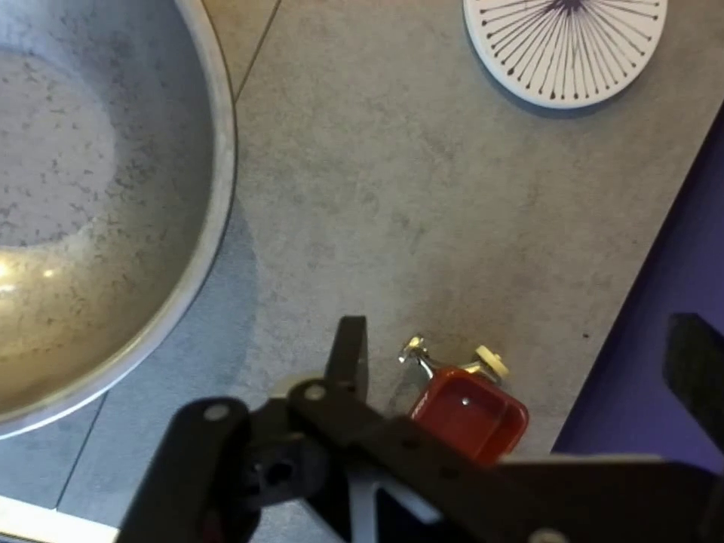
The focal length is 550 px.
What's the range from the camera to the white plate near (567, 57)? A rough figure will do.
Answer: roughly 26cm
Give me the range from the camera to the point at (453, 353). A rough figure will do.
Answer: roughly 29cm
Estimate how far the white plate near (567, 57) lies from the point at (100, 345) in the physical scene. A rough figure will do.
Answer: roughly 24cm
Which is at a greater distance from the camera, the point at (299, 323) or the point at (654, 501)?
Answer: the point at (299, 323)
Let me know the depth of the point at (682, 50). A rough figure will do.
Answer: roughly 28cm
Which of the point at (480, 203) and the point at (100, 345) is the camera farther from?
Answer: the point at (480, 203)
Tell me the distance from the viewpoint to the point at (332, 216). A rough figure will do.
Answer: roughly 27cm
